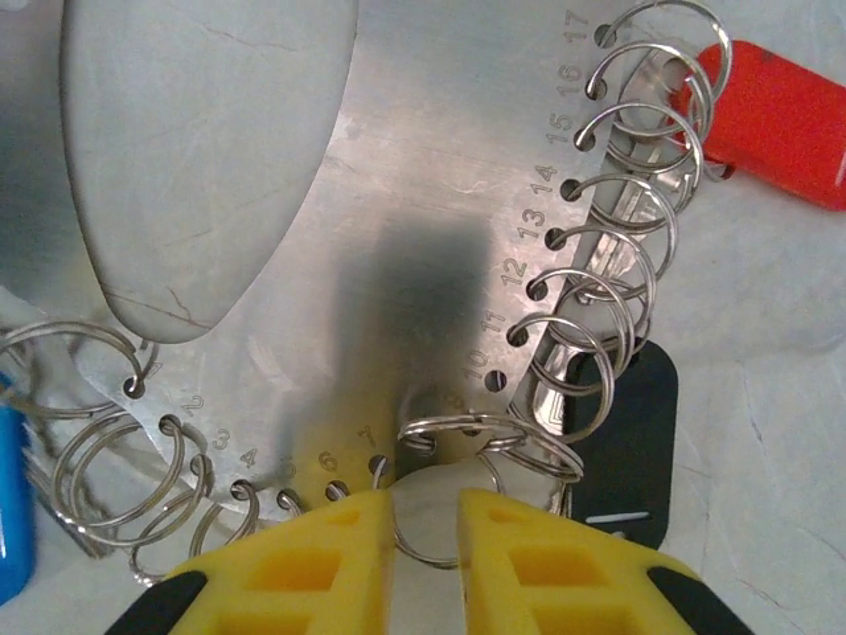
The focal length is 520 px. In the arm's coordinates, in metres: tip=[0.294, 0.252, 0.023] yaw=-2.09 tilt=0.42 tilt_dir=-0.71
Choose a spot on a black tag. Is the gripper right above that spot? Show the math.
Black tag: pixel (635, 438)
Going straight down, the gripper lands at: (420, 490)
Error right in the image ≈ 0.043 m
Error up in the image ≈ 0.010 m
Image right, in the arm's axes = (cos(yaw), sin(yaw)) = (cos(-2.09), sin(-2.09)) = (-0.496, -0.868)
Image up, in the arm's axes = (-sin(yaw), cos(yaw)) = (0.868, -0.496)
Move = error right · image right + error up · image up = 0.043 · (-0.496, -0.868) + 0.010 · (0.868, -0.496) = (-0.013, -0.042) m
Target = tip + move = (0.294, 0.252) + (-0.013, -0.042) = (0.281, 0.210) m
Length of the move = √((-0.013)² + (-0.042)²) = 0.044 m
Lined up (within 0.02 m)? 0.044 ≥ 0.02, so no
